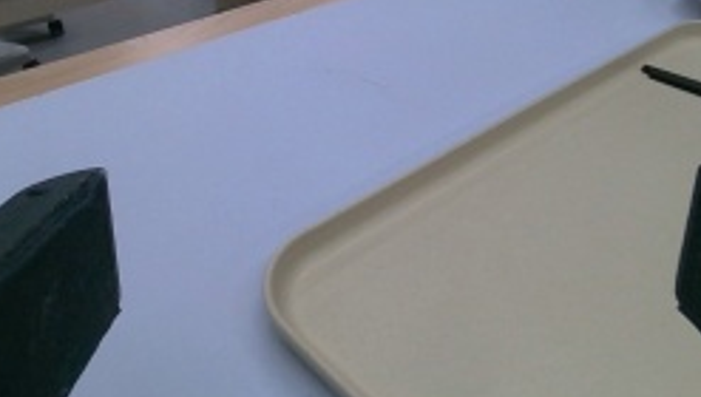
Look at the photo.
[request] How far is pixel <625, 146> to the tray at <580, 284>? [cm] Format: JSON
[reply] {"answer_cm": 10.7}
[request] Relative to the camera, is the tray at <580, 284> farther off than pixel <625, 146>? Format: JSON
[reply] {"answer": false}
[request] Compute the depth difference, pixel <361, 52> minus pixel <583, 97>. [cm] Format: JSON
[reply] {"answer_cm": 6.5}
[request] Distance of pixel <171, 296> from the lens? [cm] Format: JSON
[reply] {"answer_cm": 23.5}
